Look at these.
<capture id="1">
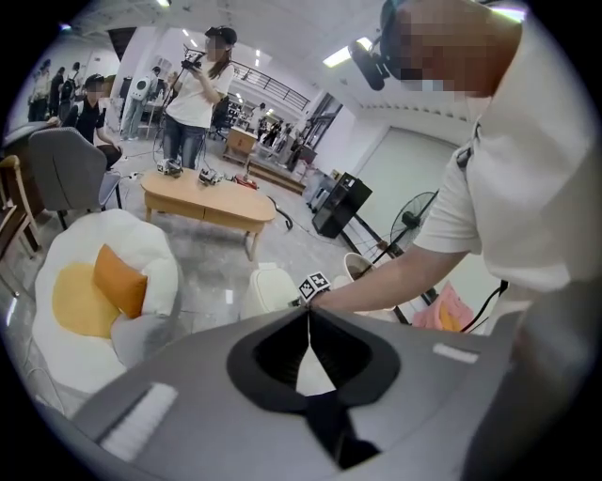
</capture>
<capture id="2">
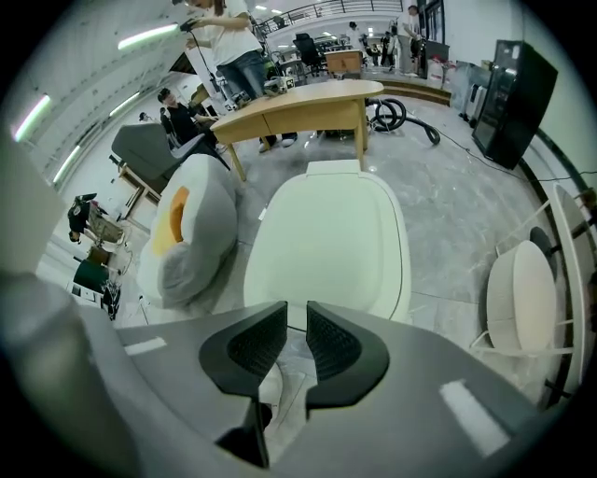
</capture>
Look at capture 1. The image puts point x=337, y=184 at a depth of 2.18 m.
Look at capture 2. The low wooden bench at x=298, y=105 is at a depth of 0.42 m.
